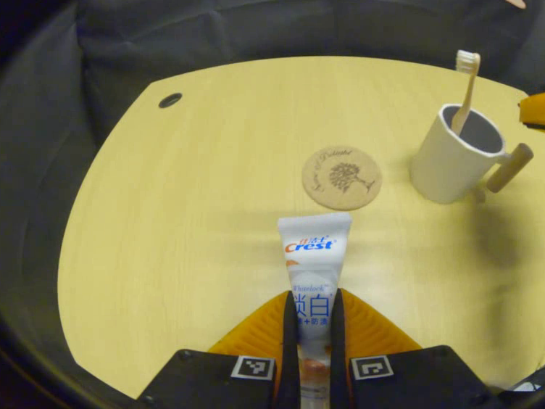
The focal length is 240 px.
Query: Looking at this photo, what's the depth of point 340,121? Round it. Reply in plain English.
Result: About 31 cm.
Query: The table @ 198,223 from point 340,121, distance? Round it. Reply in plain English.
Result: Looks like 25 cm.
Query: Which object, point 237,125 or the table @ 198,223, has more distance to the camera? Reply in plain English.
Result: My answer is point 237,125.
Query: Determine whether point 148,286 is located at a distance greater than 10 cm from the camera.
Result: Yes
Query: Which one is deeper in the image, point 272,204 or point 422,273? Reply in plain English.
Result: Point 272,204 is more distant.
